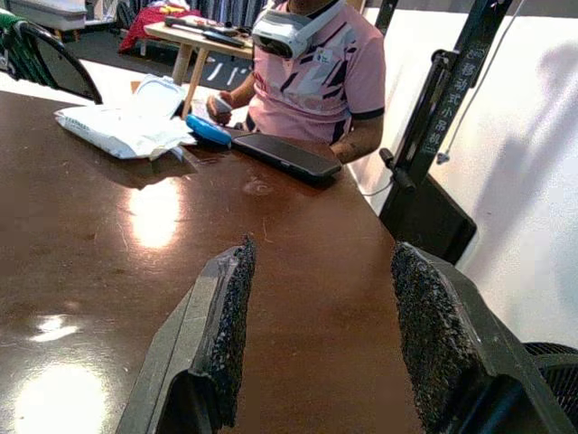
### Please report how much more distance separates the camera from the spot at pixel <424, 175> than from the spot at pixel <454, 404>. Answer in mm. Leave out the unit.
846

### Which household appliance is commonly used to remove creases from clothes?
An iron

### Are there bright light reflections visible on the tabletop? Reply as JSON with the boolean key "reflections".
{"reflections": true}

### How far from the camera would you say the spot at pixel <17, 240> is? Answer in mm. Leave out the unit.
287

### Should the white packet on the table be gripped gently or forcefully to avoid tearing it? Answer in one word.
Gently

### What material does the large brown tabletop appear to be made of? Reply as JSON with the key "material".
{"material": "wood"}

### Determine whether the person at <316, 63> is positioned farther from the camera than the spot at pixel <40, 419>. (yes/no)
yes

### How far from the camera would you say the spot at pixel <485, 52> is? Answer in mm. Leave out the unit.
823

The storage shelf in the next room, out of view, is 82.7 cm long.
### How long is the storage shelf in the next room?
82.7 cm

